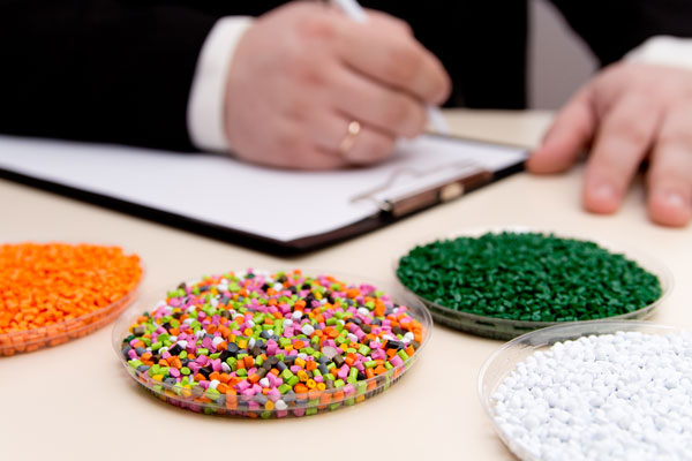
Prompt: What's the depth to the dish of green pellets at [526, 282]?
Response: 34 cm

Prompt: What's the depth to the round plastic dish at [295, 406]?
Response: 28 cm

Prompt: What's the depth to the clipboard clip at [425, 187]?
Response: 44 cm

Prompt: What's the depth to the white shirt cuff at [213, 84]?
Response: 50 cm

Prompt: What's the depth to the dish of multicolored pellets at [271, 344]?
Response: 30 cm

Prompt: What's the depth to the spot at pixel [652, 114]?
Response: 46 cm

